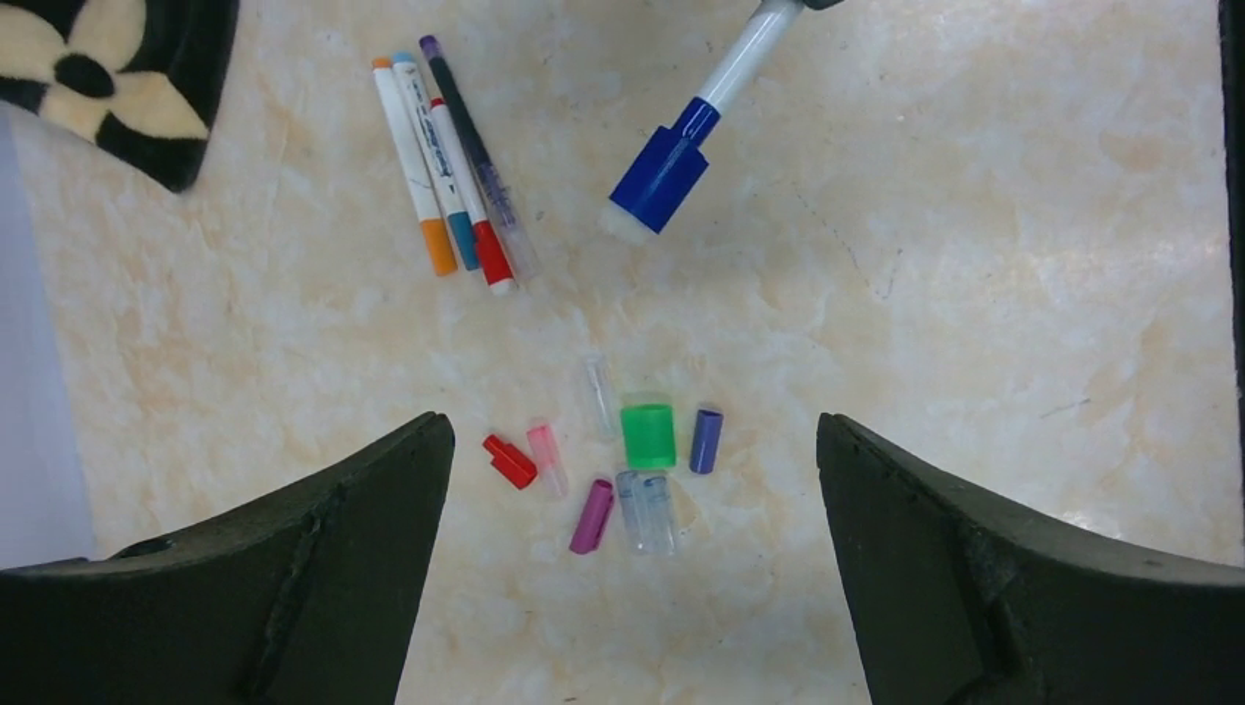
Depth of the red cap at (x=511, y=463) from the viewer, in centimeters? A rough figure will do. 34 centimeters.
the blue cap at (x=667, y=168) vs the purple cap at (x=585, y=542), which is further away The purple cap.
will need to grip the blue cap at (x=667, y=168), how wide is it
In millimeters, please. 15 millimeters.
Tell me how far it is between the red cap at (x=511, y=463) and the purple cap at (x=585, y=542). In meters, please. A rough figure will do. 0.06 meters.
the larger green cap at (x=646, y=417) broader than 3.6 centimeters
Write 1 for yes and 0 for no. 0
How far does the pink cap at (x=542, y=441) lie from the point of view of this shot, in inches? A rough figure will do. 13 inches.
